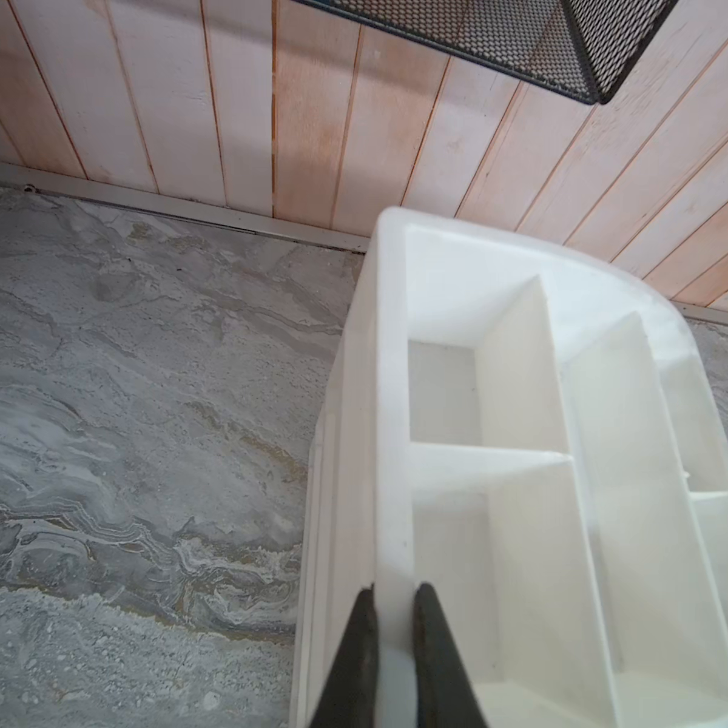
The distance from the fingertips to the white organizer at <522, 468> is 8 centimetres.
